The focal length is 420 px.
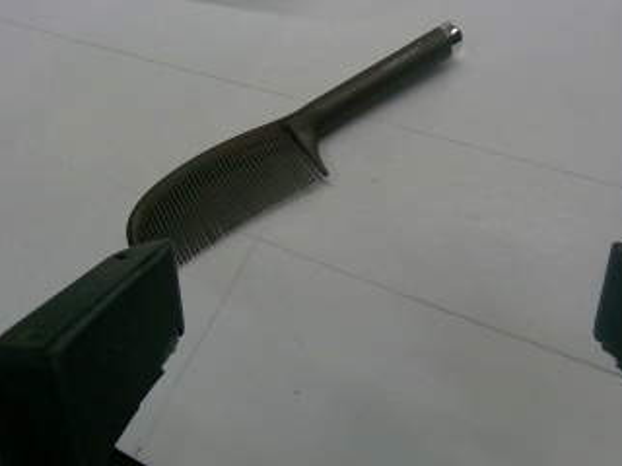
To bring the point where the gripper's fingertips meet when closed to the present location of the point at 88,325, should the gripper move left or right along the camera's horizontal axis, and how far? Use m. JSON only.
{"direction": "left", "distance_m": 0.051}

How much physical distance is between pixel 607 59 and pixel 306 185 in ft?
0.638

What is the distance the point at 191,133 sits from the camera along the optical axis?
0.855ft

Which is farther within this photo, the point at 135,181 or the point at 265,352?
the point at 135,181

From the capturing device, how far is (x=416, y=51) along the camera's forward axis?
0.235m

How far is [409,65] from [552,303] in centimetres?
14.8

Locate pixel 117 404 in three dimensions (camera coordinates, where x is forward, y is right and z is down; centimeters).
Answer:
(7.2, -3.1, 2.8)

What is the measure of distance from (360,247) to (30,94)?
25.3 cm

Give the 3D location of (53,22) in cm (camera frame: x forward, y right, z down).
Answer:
(33.4, -19.3, -15.9)

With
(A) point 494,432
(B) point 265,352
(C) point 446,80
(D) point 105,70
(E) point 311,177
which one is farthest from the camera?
(D) point 105,70

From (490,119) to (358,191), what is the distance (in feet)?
0.284

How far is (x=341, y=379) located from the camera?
0.182 metres

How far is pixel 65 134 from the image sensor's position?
0.277m

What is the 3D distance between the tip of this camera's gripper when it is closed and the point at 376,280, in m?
0.090

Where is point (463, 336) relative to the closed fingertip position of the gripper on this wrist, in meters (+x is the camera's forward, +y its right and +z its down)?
(0.069, 0.049, 0.039)

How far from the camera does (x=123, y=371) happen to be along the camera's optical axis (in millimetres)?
73

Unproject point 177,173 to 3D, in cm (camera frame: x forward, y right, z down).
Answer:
(23.6, -7.1, -3.2)

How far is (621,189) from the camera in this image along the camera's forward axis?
19.7 cm

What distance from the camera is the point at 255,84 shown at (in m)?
0.270

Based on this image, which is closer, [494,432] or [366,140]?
[494,432]

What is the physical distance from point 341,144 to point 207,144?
0.261ft

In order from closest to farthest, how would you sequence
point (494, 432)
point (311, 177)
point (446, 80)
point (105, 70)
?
point (494, 432) → point (311, 177) → point (446, 80) → point (105, 70)

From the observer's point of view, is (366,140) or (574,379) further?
(366,140)

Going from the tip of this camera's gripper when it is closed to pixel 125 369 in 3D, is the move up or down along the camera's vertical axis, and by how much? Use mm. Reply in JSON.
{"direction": "down", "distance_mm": 17}

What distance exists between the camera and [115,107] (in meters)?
0.281

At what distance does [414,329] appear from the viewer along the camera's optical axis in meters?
0.186
